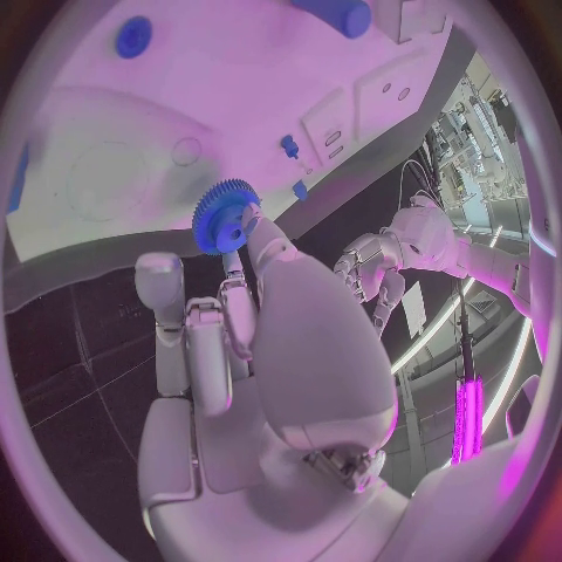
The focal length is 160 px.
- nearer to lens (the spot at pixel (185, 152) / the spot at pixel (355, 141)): the spot at pixel (185, 152)
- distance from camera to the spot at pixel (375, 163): 33.1 centimetres
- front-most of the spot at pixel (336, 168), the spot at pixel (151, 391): the spot at pixel (336, 168)
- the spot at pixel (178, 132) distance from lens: 7.7 centimetres
